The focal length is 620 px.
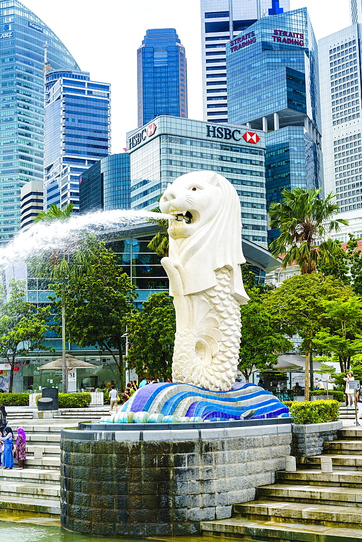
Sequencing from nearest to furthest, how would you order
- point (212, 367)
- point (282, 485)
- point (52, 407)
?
point (282, 485), point (212, 367), point (52, 407)

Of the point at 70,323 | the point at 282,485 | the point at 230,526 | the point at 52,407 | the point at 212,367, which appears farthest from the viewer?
the point at 70,323

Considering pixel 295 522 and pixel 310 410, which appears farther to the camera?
pixel 310 410

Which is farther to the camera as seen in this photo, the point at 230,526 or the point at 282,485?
the point at 282,485

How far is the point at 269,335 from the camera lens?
31703 mm

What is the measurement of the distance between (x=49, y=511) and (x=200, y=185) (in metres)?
8.54

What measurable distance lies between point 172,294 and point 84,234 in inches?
1011

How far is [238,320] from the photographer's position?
16500 millimetres

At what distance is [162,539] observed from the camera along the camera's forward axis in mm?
10898

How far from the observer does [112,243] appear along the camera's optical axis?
50.2 m

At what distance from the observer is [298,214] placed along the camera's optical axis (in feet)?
112

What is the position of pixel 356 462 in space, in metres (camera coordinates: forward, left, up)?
(12.91, -3.63, -3.97)

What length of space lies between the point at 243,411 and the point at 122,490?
4007mm

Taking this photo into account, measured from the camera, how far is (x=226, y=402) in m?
14.6

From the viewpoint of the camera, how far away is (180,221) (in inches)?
621

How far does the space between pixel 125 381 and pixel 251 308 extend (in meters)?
22.4

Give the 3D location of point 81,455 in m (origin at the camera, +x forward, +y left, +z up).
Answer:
(11.78, 1.88, -3.48)

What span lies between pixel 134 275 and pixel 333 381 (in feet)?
72.7

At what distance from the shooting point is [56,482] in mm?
15078

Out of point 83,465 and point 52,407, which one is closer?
point 83,465

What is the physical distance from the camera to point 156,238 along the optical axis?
37.5 metres

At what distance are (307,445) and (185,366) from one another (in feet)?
11.1

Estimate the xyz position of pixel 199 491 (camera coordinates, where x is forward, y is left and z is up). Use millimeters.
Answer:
(11375, -331, -4029)
